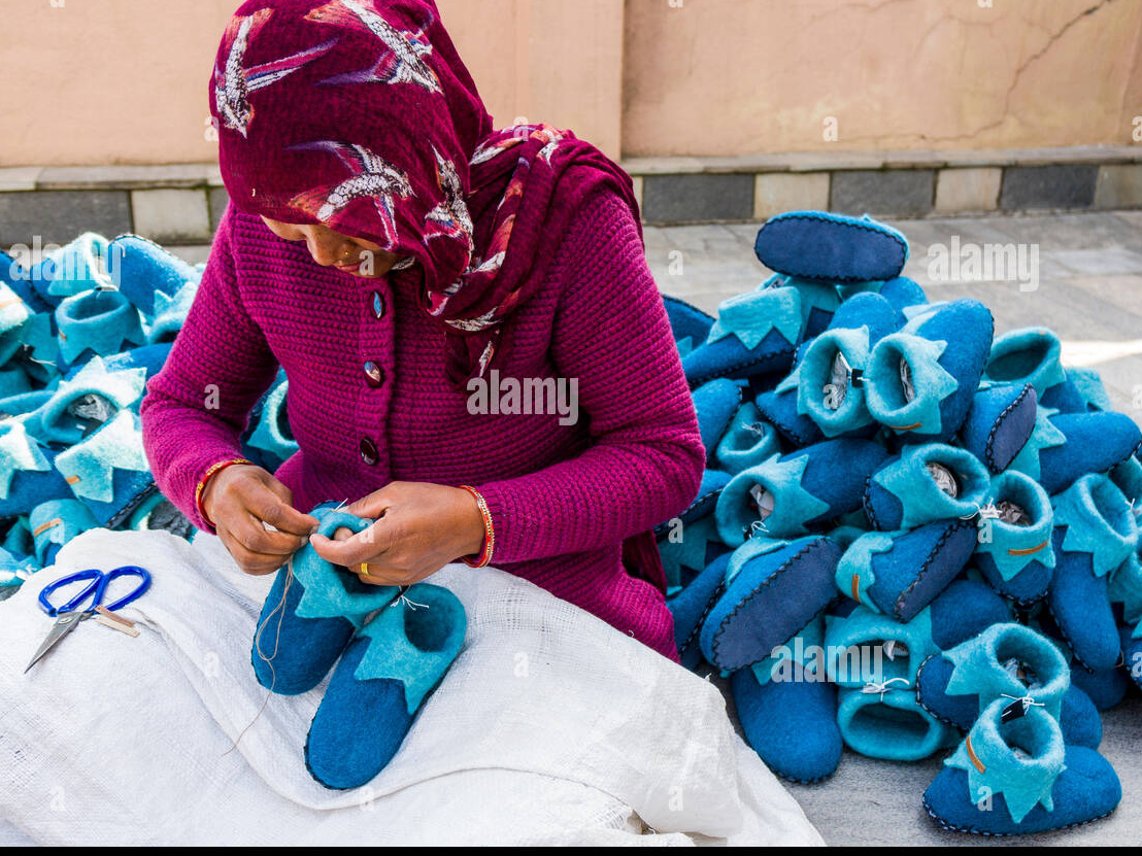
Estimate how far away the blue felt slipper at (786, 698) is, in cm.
177.1
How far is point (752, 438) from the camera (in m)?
2.156
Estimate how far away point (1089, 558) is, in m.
1.828
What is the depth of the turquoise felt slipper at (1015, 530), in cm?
179.1
